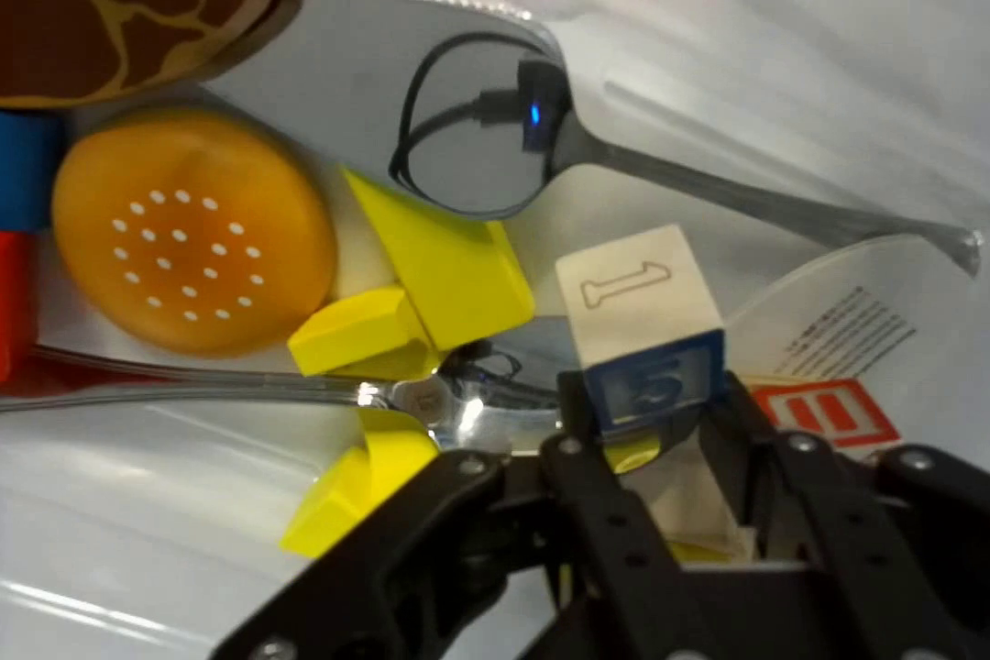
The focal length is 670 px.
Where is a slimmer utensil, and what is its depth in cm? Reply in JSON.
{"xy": [250, 387], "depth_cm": 20.9}
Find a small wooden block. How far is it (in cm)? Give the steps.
Location: (639, 292)
Edge pixels: (621, 238), (672, 417)
Size in the image = √((672 - 621)² + (417 - 238)²) = 186 px
Real size ≈ 4.2 cm
Depth = focal length · real size / size in the image = 670 · 4.2 / 186 = 15.1 cm
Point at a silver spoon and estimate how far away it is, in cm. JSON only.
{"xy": [636, 163], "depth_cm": 18.3}
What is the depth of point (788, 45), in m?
0.170
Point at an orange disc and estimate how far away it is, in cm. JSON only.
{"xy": [197, 234], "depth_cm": 17.4}
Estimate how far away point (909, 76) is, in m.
0.173
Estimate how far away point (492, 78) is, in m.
0.157
